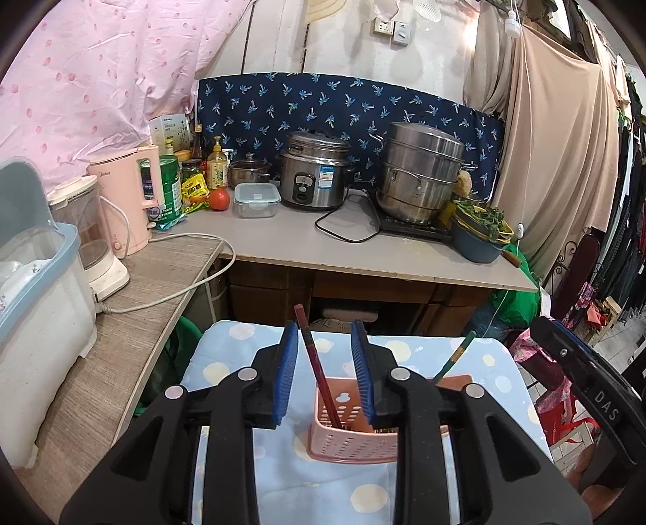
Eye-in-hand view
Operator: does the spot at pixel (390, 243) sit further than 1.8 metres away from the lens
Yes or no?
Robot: no
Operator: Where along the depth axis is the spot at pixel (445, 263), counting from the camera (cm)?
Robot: ~70.6 centimetres
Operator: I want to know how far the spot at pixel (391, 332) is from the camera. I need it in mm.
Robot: ~1125 millimetres
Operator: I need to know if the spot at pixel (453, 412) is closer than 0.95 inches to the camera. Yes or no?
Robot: no
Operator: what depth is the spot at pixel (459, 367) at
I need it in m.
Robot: ~0.416 metres
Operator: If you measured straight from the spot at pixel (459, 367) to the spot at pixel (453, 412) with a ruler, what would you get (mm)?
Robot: ~456 millimetres
